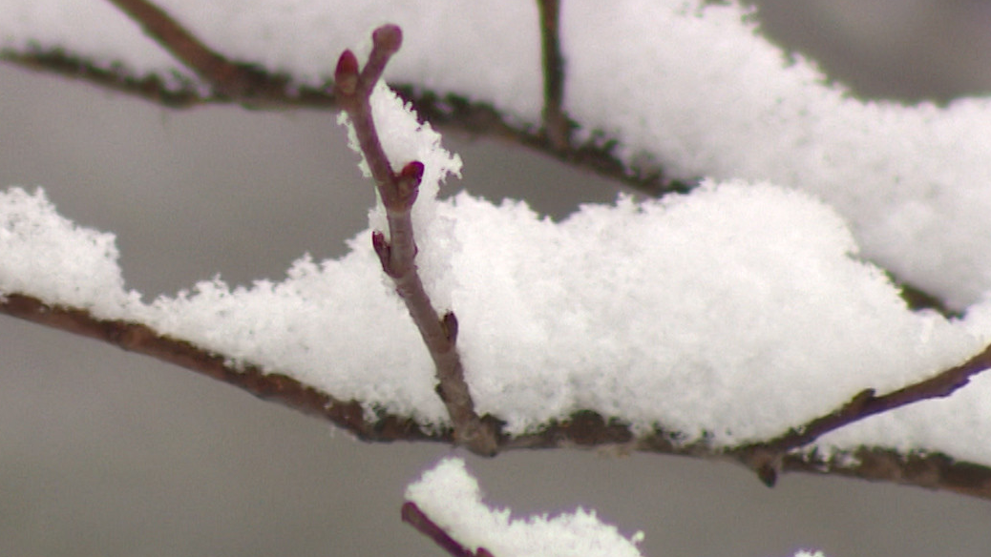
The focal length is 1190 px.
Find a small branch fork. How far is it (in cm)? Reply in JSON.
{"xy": [404, 241], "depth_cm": 11.3}
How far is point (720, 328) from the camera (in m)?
0.16
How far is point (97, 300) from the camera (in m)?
0.15
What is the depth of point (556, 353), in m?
0.15
